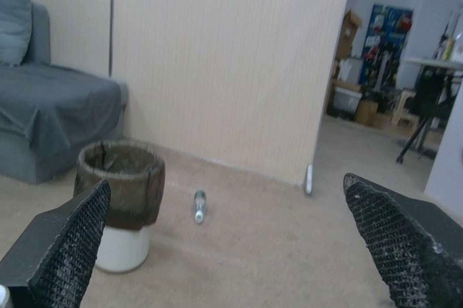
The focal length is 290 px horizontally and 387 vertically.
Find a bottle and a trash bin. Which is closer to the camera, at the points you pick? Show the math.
Bottle: at (199, 202), depth ≈ 123.6 cm
Trash bin: at (130, 164), depth ≈ 97.8 cm
Compare the depths: 97.8 < 123.6
Closer: trash bin
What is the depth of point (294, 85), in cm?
158.5
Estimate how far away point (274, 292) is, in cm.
92.4
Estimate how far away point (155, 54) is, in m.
1.729
